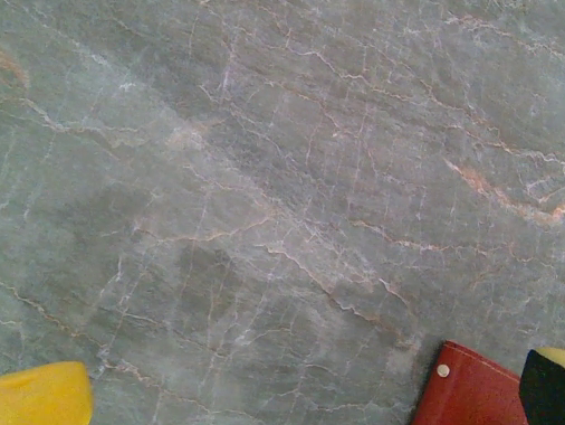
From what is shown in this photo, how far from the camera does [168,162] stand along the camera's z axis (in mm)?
194

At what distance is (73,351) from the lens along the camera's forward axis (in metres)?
0.180

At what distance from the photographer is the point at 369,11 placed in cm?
23.0

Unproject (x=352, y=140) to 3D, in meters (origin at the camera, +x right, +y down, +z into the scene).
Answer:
(0.036, -0.037, 0.226)

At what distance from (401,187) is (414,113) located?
0.139 ft

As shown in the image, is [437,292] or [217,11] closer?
[217,11]

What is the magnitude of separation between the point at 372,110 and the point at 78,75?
14.0cm

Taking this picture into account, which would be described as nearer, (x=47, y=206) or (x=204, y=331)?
(x=47, y=206)

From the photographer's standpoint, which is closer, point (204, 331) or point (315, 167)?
point (204, 331)

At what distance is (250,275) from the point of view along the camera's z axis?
20.6 centimetres

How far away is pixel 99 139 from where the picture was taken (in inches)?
7.24

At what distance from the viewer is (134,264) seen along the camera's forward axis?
18.8 cm

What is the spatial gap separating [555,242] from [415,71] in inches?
5.84

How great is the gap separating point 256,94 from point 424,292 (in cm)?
14.0

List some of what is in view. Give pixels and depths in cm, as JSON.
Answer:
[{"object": "small rivet", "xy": [443, 370], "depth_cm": 23.2}]

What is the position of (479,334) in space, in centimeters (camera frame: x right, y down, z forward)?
(11.7, 7.2, 25.5)

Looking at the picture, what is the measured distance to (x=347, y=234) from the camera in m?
0.225

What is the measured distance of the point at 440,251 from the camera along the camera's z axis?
245mm
